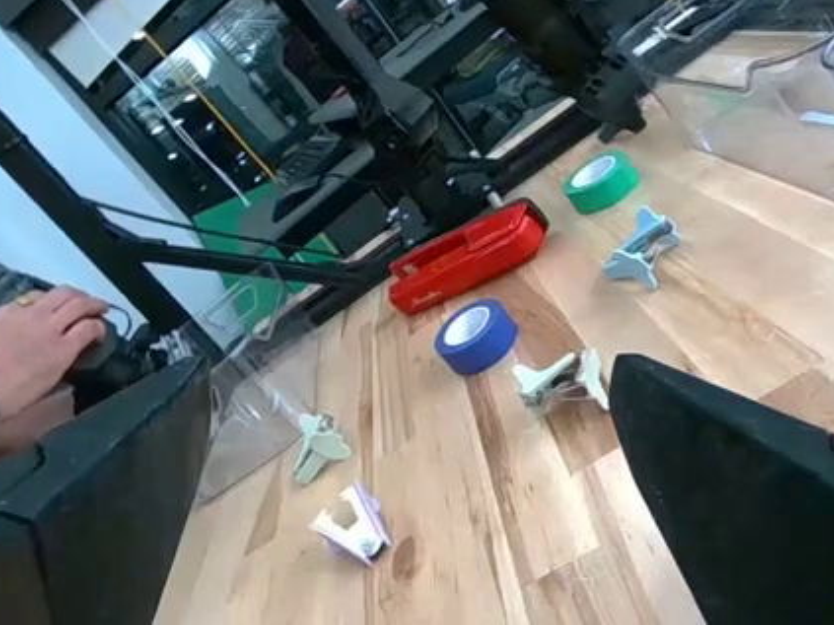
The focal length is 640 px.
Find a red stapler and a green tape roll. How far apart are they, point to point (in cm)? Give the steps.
Red stapler: at (491, 243), depth ≈ 58.1 cm
Green tape roll: at (600, 184), depth ≈ 55.2 cm
Difference across the image ≈ 10.1 cm
Depth difference = 58.1 - 55.2 = 2.9 cm
Distance = √(difference across the image² + depth difference²) = √(10.1² + 2.9²) = 10.5 cm
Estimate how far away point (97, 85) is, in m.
3.522
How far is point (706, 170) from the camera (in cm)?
49.4
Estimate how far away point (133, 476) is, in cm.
7.7
